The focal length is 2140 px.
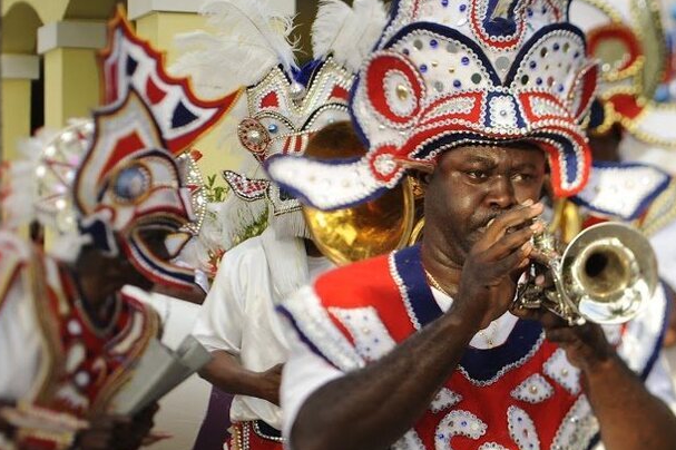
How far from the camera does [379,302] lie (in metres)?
3.86

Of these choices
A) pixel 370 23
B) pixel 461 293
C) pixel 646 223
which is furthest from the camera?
pixel 370 23

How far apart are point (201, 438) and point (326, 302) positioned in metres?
2.48

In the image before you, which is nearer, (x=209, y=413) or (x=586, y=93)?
(x=586, y=93)

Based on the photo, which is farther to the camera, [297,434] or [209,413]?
[209,413]

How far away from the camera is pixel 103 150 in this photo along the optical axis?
4.26 m

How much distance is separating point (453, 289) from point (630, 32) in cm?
92

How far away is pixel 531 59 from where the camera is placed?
3870mm

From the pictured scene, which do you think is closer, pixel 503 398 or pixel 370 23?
pixel 503 398

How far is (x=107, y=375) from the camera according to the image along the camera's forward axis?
4.14 m

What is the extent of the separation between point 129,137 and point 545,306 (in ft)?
3.72

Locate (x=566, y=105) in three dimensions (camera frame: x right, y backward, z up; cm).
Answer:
(41, -390, 22)

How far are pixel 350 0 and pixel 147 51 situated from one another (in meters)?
1.73

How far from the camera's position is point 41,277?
4.04 meters

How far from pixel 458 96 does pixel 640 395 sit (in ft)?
2.08

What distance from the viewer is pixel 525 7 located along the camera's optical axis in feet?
12.8

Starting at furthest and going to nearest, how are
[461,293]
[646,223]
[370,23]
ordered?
[370,23] > [646,223] > [461,293]

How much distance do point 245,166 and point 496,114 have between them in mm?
2831

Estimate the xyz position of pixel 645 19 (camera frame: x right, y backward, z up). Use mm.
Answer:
(626, -4387, 419)

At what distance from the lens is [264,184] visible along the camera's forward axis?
21.1 ft

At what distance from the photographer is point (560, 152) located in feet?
12.7

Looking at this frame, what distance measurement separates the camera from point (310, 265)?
622 cm

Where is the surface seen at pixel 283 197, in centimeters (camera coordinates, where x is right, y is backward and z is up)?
(-16, -621, 8)
